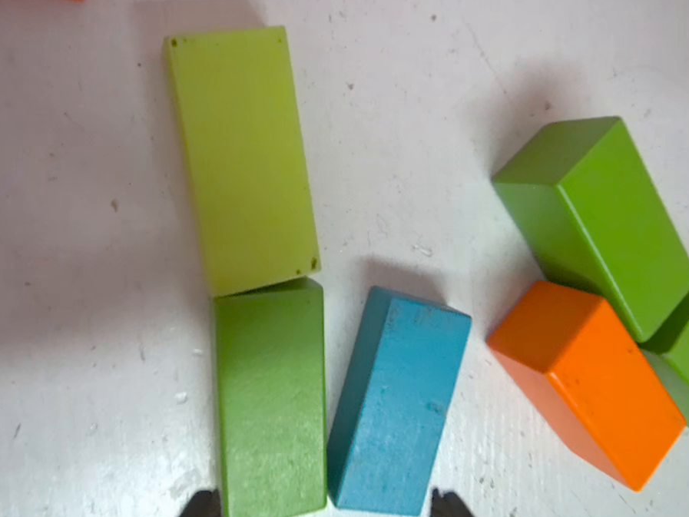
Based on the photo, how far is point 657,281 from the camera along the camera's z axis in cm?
16.5

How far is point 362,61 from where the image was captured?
0.148m

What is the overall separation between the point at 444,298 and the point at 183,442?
90 mm

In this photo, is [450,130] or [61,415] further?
[450,130]

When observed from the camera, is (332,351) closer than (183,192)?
No

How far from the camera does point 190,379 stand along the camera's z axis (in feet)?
0.475

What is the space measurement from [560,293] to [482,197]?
0.125 ft

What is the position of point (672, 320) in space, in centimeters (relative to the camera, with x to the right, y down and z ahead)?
(10.7, 1.8, 17.5)

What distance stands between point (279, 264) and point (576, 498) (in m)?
0.153

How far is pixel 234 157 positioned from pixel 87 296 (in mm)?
52

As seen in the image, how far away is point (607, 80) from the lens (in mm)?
183

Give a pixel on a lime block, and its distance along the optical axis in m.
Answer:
[243,160], 0.126 m

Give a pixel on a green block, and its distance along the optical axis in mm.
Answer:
[272, 403], 140 mm

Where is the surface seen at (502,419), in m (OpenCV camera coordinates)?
(0.056, 0.053, 0.189)

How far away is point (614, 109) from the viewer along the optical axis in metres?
0.186

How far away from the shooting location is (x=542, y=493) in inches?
7.89

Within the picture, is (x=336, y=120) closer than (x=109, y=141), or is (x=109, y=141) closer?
(x=109, y=141)

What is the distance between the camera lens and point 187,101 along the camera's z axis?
12.0 cm

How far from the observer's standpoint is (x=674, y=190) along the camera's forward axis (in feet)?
0.666
